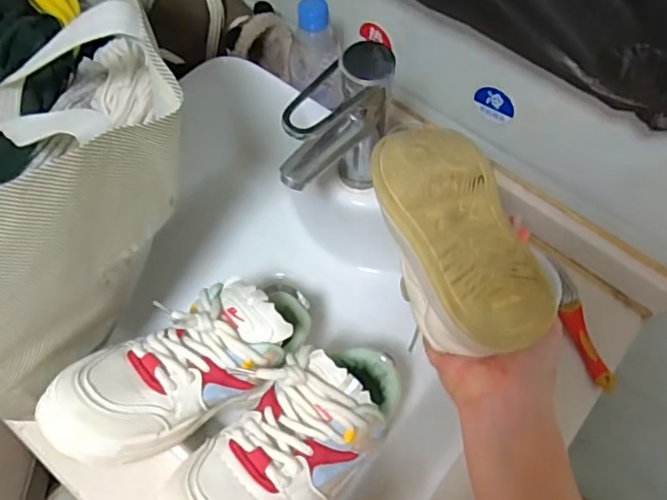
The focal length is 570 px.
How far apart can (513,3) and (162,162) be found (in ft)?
1.063

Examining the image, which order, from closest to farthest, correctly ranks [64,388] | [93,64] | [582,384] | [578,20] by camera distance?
[64,388] → [578,20] → [93,64] → [582,384]

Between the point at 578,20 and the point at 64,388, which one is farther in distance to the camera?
the point at 578,20

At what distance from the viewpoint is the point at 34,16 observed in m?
0.487

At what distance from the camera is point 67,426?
39.5 cm

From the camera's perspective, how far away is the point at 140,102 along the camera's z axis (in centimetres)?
48.6

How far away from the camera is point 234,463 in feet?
1.339

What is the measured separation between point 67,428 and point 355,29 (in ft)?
1.837

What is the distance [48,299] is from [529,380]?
333mm

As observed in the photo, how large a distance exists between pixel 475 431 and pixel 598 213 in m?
0.377

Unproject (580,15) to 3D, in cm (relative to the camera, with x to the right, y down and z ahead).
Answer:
(20.0, -19.0, 46.0)

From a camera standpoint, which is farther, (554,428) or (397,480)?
(397,480)

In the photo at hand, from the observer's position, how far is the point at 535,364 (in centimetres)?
37.9

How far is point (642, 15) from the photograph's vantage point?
17.06 inches

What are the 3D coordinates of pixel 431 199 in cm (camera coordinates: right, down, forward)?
(7.4, -3.8, 43.0)

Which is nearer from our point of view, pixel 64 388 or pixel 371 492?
pixel 64 388

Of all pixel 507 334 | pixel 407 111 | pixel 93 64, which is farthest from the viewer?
pixel 407 111

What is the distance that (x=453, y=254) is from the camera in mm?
392

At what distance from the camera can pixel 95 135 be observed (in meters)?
0.334

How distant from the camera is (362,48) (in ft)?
1.550

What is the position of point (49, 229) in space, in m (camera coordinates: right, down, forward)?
(-0.176, -0.012, 0.352)

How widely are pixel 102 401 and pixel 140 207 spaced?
0.470ft

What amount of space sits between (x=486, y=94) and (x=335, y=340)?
1.068ft
